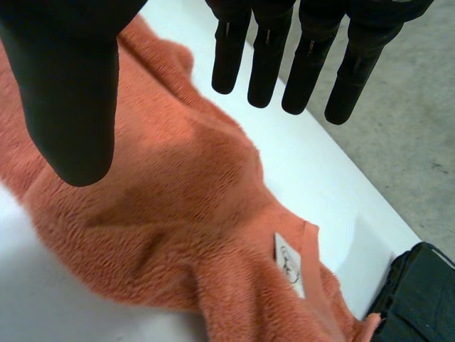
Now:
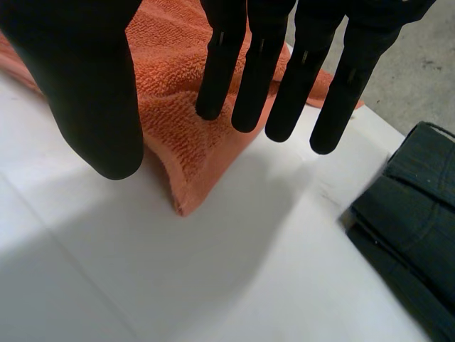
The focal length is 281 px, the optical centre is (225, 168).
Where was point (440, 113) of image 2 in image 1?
[441, 210]
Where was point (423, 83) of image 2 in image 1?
[429, 181]
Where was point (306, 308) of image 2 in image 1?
out of view
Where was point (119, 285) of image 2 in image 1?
out of view
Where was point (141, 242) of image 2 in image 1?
out of view
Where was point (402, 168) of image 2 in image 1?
[406, 302]
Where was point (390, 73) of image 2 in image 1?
[402, 165]
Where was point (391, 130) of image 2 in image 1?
[395, 218]
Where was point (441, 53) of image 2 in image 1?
[449, 160]
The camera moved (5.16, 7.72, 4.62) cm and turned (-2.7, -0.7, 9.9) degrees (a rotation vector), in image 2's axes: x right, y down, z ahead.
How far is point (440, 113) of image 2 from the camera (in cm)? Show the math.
In image 1: (441, 210)
Lens distortion: small
Without the rotation = (441, 210) rotated by (2.7, 0.7, -9.9) degrees = (449, 159)
Disparity in y = 159 − 113 = 46 px
Pixels from centre = 159 − 168 = -9 px
Depth = (focal length × move down − pixels from centre × move ahead) / disparity = (281 × 7.72 − (-9) × 4.62) / 46 = (2169.32 − (-41.58)) / 46 = 2210.9 / 46 = 48.1 cm
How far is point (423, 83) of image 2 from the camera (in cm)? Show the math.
In image 1: (429, 181)
Lens distortion: small
Without the rotation = (429, 181) rotated by (2.7, 0.7, -9.9) degrees = (433, 132)
Disparity in y = 132 − 83 = 49 px
Pixels from centre = 132 − 168 = -36 px
Depth = (focal length × move down − pixels from centre × move ahead) / disparity = (281 × 7.72 − (-36) × 4.62) / 49 = (2169.32 − (-166.32)) / 49 = 2335.64 / 49 = 47.7 cm
